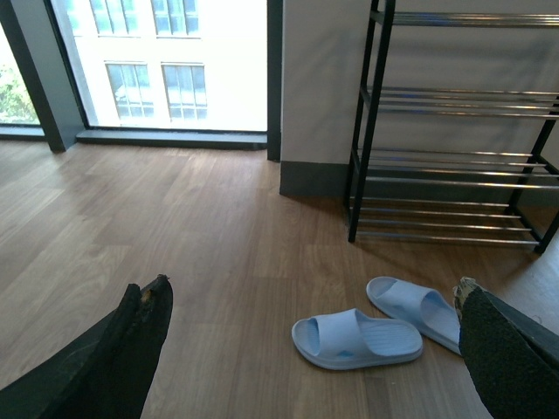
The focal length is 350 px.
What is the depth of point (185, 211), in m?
1.037
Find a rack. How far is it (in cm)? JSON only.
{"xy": [511, 176], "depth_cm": 102.4}
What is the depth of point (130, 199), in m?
1.104
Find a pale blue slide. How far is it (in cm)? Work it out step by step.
Pixel: (403, 300)
Edge pixels: (411, 323), (430, 288)
Size in pixels = √((430 - 411)² + (323 - 288)²) = 40 px
Actual size ≈ 8.1 cm
Distance = focal length × actual size / size in pixels = 350 × 8.1 / 40 = 70.9 cm
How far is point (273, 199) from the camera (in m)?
1.086
